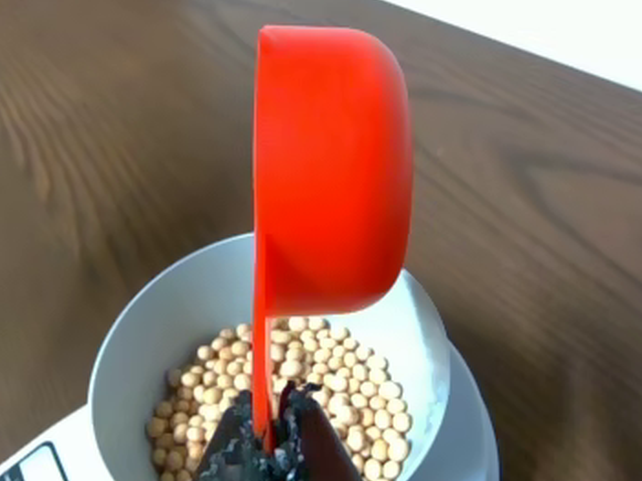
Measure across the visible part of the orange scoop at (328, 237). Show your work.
Real span ≈ 2.7 cm
Endpoints: (256, 237), (407, 238)
Apparent span = √((407 − 256)² + (238 − 237)²) = 151 px
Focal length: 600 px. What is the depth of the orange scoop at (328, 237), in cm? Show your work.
Distance = focal length × real span / apparent span = 600 × 2.7 / 151 = 10.7 cm
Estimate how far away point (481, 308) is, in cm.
29.3
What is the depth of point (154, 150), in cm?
45.1
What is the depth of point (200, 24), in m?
0.592
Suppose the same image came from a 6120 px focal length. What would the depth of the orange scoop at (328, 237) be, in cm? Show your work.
Distance = focal length × real span / apparent span = 6120 × 2.7 / 151 = 109.4 cm
